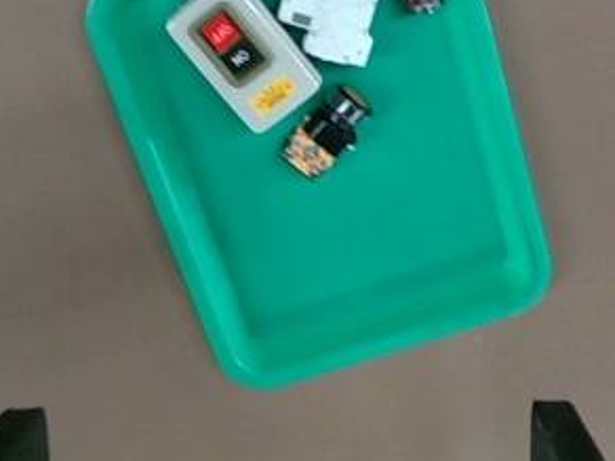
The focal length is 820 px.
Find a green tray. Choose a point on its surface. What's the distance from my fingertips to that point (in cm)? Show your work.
Where the fingertips would meet: pixel (294, 420), depth ≈ 16.4 cm
Green tray: pixel (411, 245), depth ≈ 63.1 cm
Forward = object depth - fingertip depth = 63.1 - 16.4 = 46.7 cm
Right of the fingertips ≈ 6.1 cm
Down from the fingertips ≈ 4.0 cm
Total distance = √(forward² + right² + down²) = √(46.7² + 6.1² + 4.0²) = 47.3 cm
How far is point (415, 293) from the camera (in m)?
0.641
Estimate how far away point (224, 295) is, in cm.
62.1
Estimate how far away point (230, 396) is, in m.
0.658
